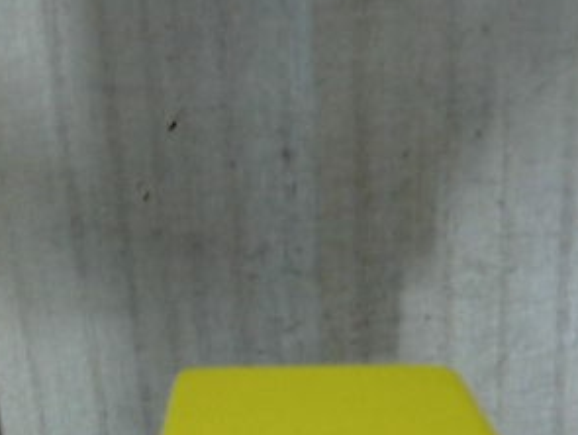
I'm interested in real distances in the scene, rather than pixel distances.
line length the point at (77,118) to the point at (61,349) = 54 millimeters
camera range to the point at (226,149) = 199 millimeters
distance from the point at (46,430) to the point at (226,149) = 80 millimeters
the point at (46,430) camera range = 214 millimeters
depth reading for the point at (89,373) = 211 millimeters
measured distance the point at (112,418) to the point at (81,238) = 46 millimeters
